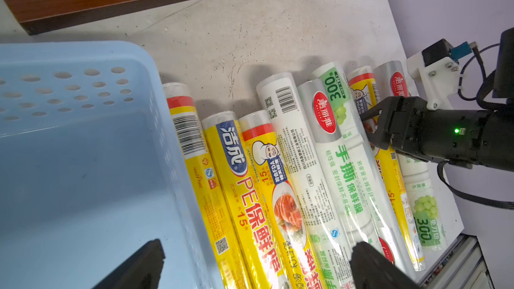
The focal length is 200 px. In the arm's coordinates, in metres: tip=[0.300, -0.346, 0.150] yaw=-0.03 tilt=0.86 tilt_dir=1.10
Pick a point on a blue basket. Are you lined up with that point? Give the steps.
Blue basket: pixel (88, 190)
Where the gripper would land, going straight down: (215, 230)
Gap right in the image ≈ -0.104 m
Gap up in the image ≈ 0.032 m
Image right, in the arm's axes = (cos(yaw), sin(yaw)) = (cos(-0.03), sin(-0.03)) = (1.000, -0.030)
Image up, in the arm's axes = (-sin(yaw), cos(yaw)) = (0.030, 1.000)
Move = gap right * image right + gap up * image up = -0.104 * (1.000, -0.030) + 0.032 * (0.030, 1.000) = (-0.103, 0.035) m
Goal = tip + move = (0.300, -0.346) + (-0.103, 0.035) = (0.197, -0.311) m
Length of the move = sqrt((-0.103)^2 + 0.035^2) = 0.109 m
Lined up (within 0.02 m)? 0.109 >= 0.02, so no
